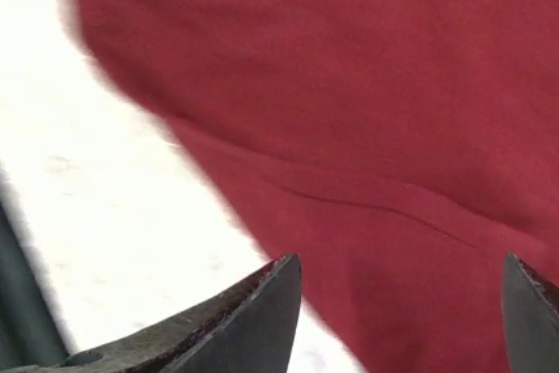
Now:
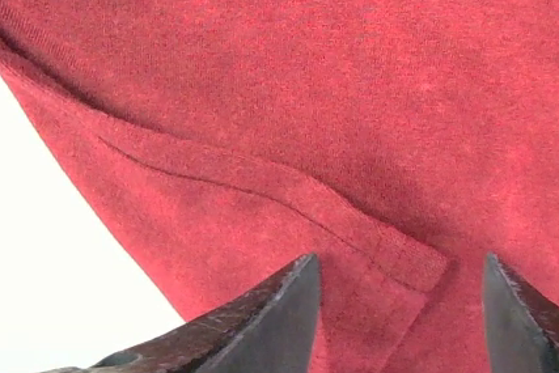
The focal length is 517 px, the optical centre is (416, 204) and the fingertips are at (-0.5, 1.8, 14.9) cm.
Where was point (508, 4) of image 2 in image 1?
out of view
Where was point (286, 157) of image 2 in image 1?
[404, 175]
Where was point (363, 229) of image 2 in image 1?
[477, 229]
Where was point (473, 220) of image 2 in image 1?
out of view
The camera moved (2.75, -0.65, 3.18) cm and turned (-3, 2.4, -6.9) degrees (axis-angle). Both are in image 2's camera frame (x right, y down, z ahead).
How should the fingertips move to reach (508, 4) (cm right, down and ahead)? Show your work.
In image 1: out of view, so can't triangulate
Estimated depth ~ 13.0 cm
Right of the camera = (x - centre x) * depth / focal length = (508 - 416) * 13.0 / 517 = 2.3 cm
Down from the camera = (y - centre y) * depth / focal length = (4 - 204) * 13.0 / 517 = -5.0 cm
From the fingertips = (right, down, depth) - fingertips = (2.3, -5.0, 13.0) - (-0.5, 1.8, 14.9) = (2.8, -6.8, -1.9) cm
Between the fingers? no
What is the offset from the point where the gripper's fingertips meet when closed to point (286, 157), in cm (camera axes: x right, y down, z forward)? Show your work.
In image 1: (404, 175)
Lens distortion: small
With the camera's turn undone = (404, 175) rotated by (3, -2.4, 6.9) degrees = (387, 145)
Shift in x = 387 - 286 = 101 px
Pixels from centre = 387 - 416 = -29 px
Depth = (focal length * move right - pixels from centre * move ahead) / shift = (517 * 2.75 - (-29) * 3.18) / 101 = (1421.75 - (-92.22)) / 101 = 1513.97 / 101 = 15.0 cm
Right of the camera = (x - centre x) * depth / focal length = (286 - 416) * 15.0 / 517 = -3.8 cm
Down from the camera = (y - centre y) * depth / focal length = (157 - 204) * 15.0 / 517 = -1.4 cm
From the fingertips = (right, down, depth) - fingertips = (-3.8, -1.4, 15.0) - (-0.5, 1.8, 14.9) = (-3.3, -3.2, 0.1) cm
Between the fingers? no
